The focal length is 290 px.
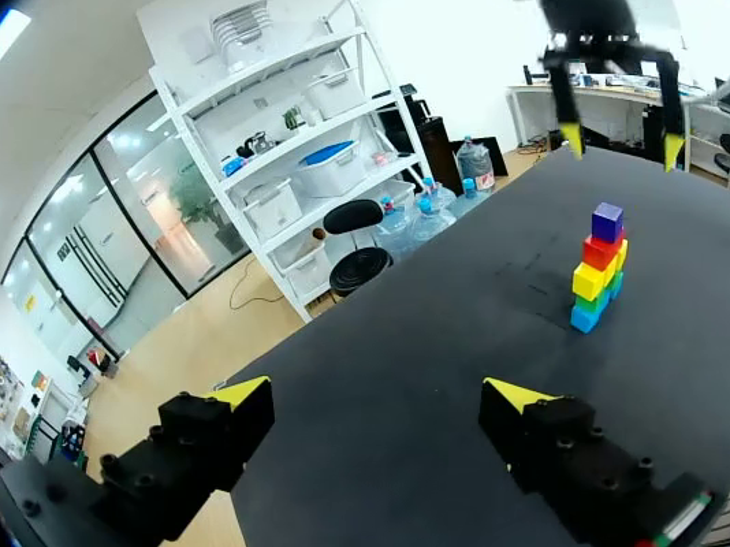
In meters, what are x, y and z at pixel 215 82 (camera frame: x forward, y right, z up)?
(1.326, -0.944, 1.189)

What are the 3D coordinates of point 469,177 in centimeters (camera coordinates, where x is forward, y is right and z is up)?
(204.3, 80.5, 75.1)

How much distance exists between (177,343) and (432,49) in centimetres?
350.6

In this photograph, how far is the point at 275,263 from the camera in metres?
1.580

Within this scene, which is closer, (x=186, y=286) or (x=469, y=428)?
(x=469, y=428)

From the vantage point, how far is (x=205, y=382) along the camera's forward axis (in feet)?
5.490

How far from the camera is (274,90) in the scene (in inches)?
59.20

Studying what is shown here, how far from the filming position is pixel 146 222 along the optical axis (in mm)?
2418

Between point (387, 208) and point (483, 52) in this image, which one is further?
point (483, 52)

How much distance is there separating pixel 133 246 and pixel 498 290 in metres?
3.462

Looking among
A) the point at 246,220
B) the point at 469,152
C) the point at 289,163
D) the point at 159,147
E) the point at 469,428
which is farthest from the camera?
the point at 159,147

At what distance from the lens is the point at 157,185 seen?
2332 mm

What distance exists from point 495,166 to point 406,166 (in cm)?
94.8

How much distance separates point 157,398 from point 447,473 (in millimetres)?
2425

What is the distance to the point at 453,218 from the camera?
134.8cm

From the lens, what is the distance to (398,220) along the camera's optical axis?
1475 mm

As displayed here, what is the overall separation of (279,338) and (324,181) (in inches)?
39.40

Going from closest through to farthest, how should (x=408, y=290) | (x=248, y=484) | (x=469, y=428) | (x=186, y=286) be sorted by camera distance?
1. (x=469, y=428)
2. (x=248, y=484)
3. (x=408, y=290)
4. (x=186, y=286)

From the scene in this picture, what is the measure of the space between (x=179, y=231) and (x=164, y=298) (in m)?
0.852

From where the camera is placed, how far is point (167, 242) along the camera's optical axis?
2.624 metres

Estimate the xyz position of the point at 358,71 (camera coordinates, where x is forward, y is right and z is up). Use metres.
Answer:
(1.564, -0.052, 1.331)

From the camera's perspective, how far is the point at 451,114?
2.182 m
